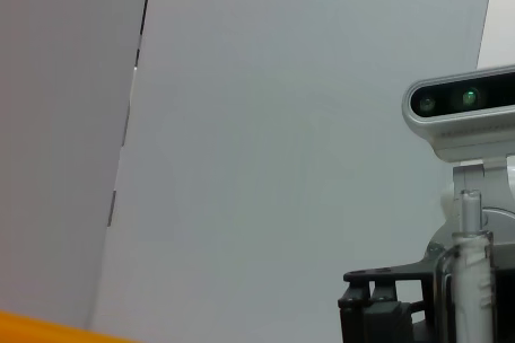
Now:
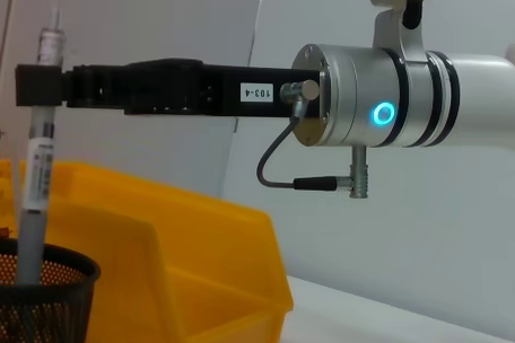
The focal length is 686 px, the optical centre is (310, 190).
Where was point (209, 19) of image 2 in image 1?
[76, 112]
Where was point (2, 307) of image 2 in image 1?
out of view
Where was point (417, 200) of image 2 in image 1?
[307, 290]
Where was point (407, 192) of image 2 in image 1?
[297, 282]
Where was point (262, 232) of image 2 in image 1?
out of view
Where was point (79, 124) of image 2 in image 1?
out of view
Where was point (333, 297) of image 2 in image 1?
out of view
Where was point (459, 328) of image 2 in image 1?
out of view
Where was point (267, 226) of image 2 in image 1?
out of view
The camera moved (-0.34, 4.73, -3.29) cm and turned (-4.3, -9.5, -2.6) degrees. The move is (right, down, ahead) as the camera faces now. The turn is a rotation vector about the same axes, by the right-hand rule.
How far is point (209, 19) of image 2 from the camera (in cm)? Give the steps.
Match in image 1: (76, 112)
Lens distortion: small
With the camera's turn undone = (76, 112) rotated by (4.3, 9.5, 2.6) degrees = (200, 56)
Disparity in y = 56 - 19 = 37 px
Pixels from centre = 56 - 190 = -134 px
Depth = (focal length * move down - pixels from centre * move ahead) / disparity = (686 * 4.73 - (-134) * (-3.29)) / 37 = (3244.78 - 440.86) / 37 = 2803.92 / 37 = 75.8 cm
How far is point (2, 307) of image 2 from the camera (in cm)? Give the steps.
Match in image 1: out of view, so can't triangulate
Estimated depth: about 27.8 cm
